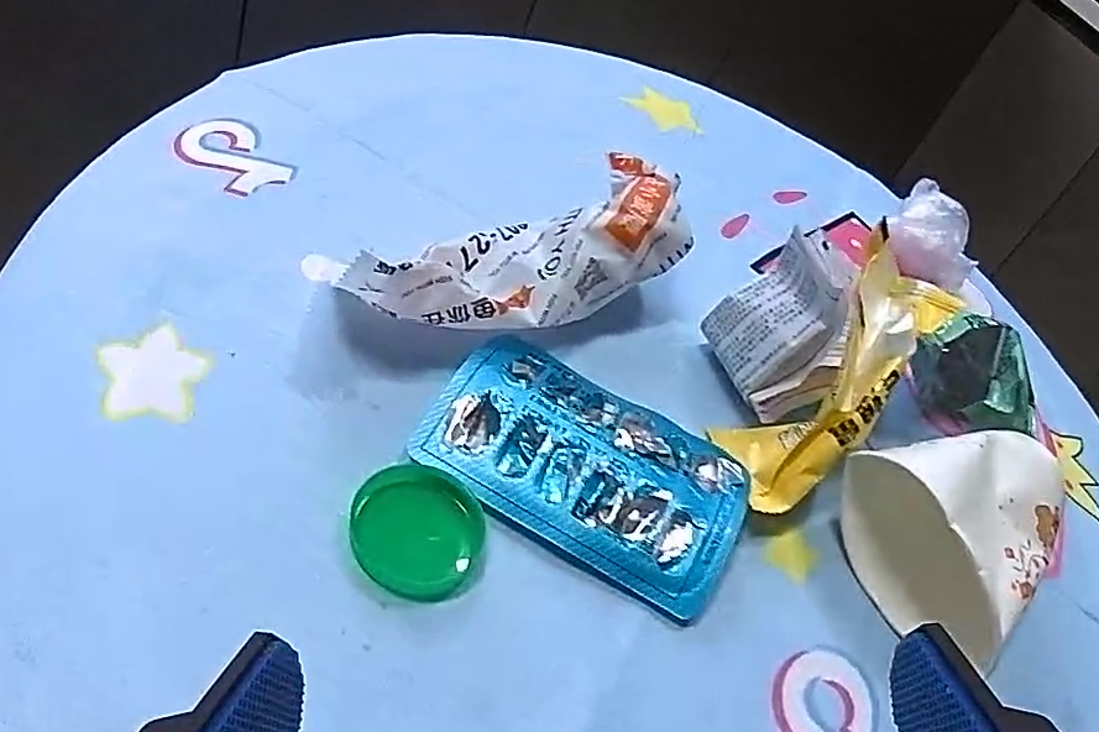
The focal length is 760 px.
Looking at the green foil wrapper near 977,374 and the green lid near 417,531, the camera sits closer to the green lid.
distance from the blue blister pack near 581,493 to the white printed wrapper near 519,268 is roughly 8 cm
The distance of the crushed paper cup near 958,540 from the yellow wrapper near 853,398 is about 6 cm.
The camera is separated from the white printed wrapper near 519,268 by 25 cm.
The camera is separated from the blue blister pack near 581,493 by 22 cm.
